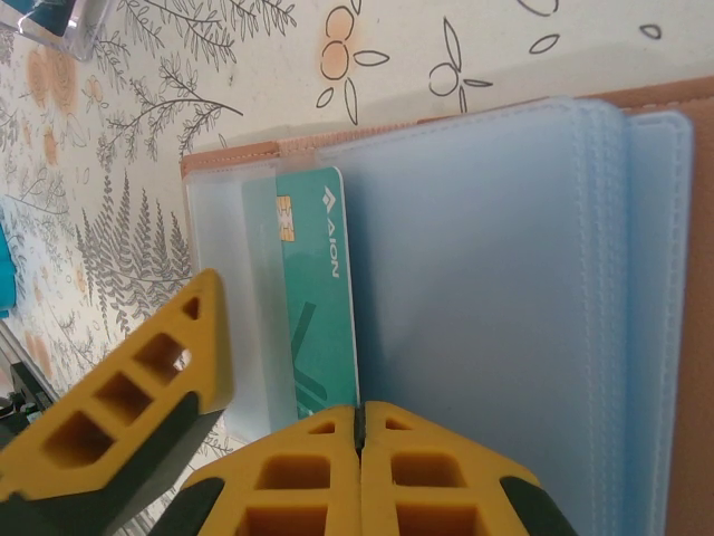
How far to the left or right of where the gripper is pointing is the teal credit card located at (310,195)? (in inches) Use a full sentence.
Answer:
The left/right gap between the gripper fingers and the teal credit card located at (310,195) measures 0.4 inches left.
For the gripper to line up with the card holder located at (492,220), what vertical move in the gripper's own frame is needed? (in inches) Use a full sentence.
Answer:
Measured in the wrist cam image, the card holder located at (492,220)'s vertical distance from the end effector's aim line is 1.7 inches up.
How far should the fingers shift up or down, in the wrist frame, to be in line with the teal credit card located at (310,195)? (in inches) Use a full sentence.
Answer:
In the tool frame, the up-or-down offset from the tool line to the teal credit card located at (310,195) is 1.7 inches up.
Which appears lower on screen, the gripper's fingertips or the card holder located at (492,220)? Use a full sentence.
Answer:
The gripper's fingertips are lower in the picture.
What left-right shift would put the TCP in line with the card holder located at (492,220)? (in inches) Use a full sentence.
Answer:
Measured sideways from the fingers, the position of the card holder located at (492,220) is 1.0 inches right.
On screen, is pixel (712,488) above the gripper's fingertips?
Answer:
No.
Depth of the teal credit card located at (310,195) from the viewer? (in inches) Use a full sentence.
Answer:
In camera coordinates, the teal credit card located at (310,195) has a depth of 3.9 inches.
